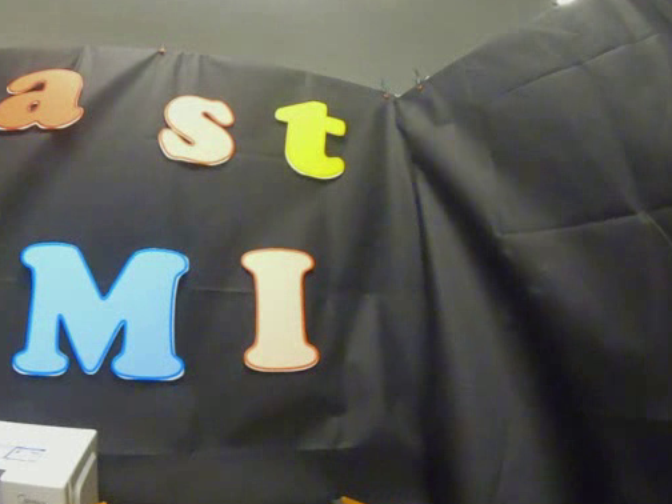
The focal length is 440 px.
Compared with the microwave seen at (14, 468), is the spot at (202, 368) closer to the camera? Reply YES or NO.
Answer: NO
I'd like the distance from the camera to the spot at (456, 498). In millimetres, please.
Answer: ~781 mm
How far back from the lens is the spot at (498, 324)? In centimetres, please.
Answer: ~90.7 cm
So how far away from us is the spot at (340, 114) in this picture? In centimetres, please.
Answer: ~126.1 cm
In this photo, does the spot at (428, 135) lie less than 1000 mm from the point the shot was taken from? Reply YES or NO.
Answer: NO
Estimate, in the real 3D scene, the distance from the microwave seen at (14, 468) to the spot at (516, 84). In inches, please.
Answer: ~51.3 in
